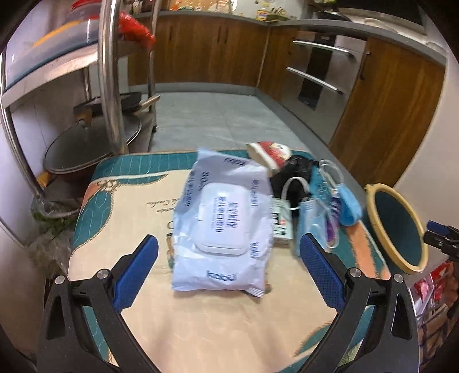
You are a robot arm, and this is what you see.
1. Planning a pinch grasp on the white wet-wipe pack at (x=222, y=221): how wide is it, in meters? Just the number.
0.128
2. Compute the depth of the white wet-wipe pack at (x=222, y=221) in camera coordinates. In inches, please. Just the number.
8.1
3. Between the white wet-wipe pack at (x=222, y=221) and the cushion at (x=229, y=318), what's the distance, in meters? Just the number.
0.115
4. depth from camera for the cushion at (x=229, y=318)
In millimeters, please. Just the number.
152
